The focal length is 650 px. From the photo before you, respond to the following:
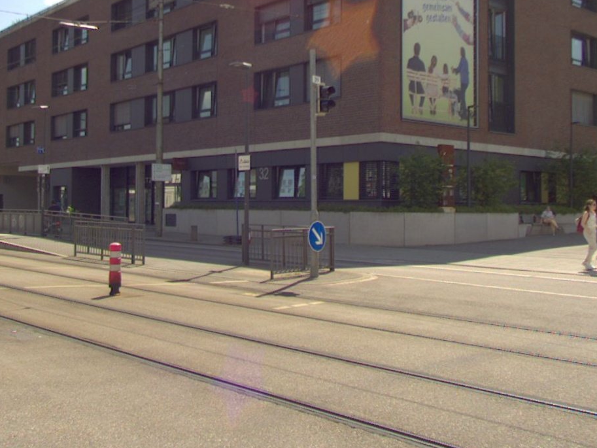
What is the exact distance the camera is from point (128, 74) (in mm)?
36609

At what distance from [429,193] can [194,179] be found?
1310cm

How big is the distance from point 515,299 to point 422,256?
9939mm

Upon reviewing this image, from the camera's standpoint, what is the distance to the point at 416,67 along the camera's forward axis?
25956 mm

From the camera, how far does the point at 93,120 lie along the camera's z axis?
127 feet

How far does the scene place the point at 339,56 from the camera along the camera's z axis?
25.9m

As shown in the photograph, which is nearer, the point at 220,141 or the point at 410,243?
the point at 410,243

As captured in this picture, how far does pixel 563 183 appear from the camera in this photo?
31.3 meters

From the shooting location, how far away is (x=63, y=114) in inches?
1621

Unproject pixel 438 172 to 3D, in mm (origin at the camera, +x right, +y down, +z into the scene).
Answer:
(4850, -1778, 23717)

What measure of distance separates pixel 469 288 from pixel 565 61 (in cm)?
2552

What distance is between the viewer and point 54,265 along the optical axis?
51.5 ft

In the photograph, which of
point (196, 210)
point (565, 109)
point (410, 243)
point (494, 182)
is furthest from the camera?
point (565, 109)

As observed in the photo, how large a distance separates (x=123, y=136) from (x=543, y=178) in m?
21.9

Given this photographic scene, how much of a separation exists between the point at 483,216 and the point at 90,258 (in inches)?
586

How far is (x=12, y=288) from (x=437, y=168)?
16.2 meters

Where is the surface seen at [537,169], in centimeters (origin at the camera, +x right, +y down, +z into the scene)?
(1105, -251, 3210)

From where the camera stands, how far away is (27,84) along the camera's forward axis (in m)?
45.3

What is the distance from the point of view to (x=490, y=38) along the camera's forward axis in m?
29.8

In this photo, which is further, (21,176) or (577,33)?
(21,176)

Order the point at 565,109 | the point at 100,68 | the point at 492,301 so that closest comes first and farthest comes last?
1. the point at 492,301
2. the point at 565,109
3. the point at 100,68

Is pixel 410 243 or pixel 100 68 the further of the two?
pixel 100 68

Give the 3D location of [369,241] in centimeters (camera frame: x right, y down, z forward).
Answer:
(246, 56, 2382)
